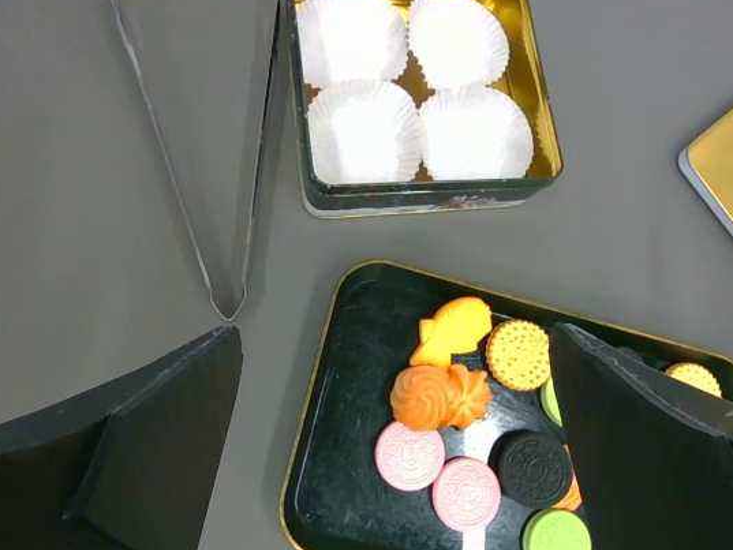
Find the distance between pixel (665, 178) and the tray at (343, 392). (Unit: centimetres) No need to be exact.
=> 32 cm
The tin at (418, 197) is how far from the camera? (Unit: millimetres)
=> 350 mm
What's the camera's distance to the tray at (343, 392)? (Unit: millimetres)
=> 345 mm
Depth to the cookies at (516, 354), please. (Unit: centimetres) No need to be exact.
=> 36 cm
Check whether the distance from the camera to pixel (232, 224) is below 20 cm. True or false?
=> false
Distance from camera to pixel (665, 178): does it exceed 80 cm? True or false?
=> false
